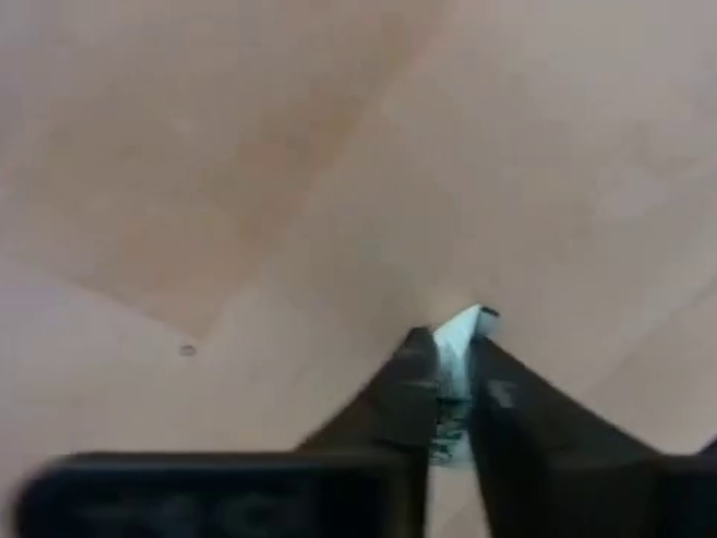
Depth reading at the surface at (541, 93), in m? Roughly 0.087 metres from the viewpoint.
Depth reading at the surface at (8, 150), in m? Roughly 0.086 metres from the viewpoint.
Depth reading at the surface at (93, 135), in m? Roughly 0.086 metres from the viewpoint.
Depth reading at the surface at (471, 289), in m? Roughly 0.108 metres from the viewpoint.
Depth reading at the surface at (76, 108), in m? Roughly 0.083 metres from the viewpoint.
